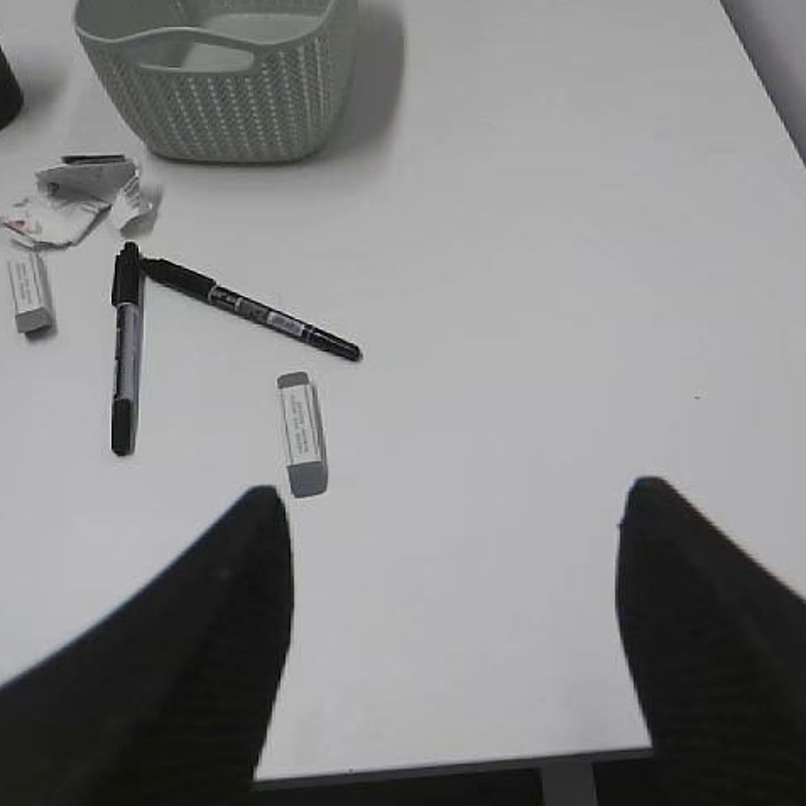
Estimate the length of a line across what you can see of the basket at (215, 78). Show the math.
Physical size ≈ 14.2 cm
Edge pixels: (100, 78), (348, 78)
Size in pixels = 348 − 100 = 248 px
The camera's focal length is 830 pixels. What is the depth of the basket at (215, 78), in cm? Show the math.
Distance = focal length × physical size ÷ size in pixels = 830 × 14.2 ÷ 248 = 47.5 cm
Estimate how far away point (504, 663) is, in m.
0.34
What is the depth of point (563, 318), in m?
0.45
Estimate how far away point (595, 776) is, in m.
0.33
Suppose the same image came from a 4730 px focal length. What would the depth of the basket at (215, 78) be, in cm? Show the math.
Distance = focal length × physical size ÷ size in pixels = 4730 × 14.2 ÷ 248 = 270.8 cm
